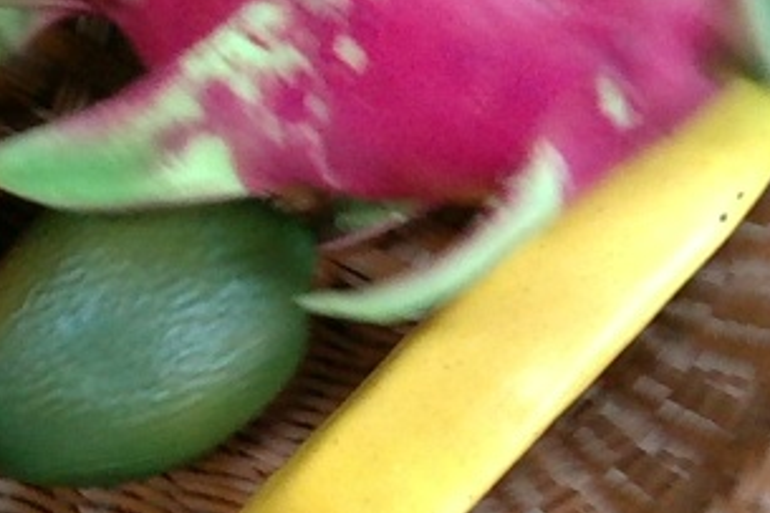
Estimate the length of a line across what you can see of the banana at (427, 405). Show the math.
Physical size ≈ 2.8 cm
Opposite edges: (381, 367), (504, 469)
Size in the image = √((504 - 381)² + (469 - 367)²) = 160 px
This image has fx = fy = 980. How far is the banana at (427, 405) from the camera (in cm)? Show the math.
Distance = focal length · physical size / size in the image = 980 · 2.8 / 160 = 17.1 cm
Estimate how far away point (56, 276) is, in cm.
20.1
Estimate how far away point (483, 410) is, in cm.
17.0
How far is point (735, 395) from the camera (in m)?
0.228
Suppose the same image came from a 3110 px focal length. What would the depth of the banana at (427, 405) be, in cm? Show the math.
Distance = focal length · physical size / size in the image = 3110 · 2.8 / 160 = 54.4 cm
